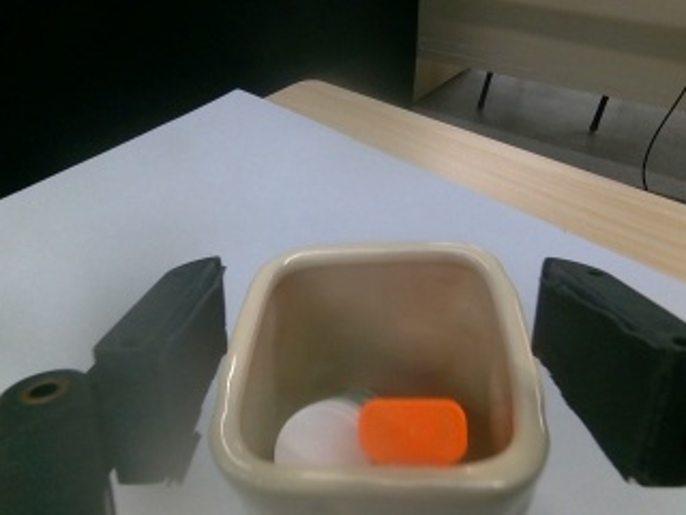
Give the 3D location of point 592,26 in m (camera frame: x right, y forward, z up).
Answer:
(0.645, 1.201, 0.596)

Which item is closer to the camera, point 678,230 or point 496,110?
point 678,230

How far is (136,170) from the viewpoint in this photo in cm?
42.8

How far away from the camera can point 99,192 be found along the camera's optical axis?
0.408m

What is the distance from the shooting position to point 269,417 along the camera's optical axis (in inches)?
5.86

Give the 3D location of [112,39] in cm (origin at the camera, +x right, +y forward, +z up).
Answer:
(-36.4, 72.7, 34.4)

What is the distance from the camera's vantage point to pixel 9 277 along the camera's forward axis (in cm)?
33.5

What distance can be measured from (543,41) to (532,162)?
1125 millimetres

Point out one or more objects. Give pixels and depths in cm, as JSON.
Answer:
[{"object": "cup", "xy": [378, 473], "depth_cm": 10.0}]

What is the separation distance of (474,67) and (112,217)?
141.1cm

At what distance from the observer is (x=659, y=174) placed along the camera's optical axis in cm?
135.6

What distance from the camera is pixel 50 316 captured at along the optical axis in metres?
0.302

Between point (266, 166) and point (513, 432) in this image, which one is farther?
point (266, 166)

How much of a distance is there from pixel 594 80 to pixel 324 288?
55.23 inches

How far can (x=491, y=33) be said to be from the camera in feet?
4.596

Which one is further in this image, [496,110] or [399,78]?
[496,110]

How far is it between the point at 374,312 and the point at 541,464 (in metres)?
0.082

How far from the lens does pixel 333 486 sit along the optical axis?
10.0cm
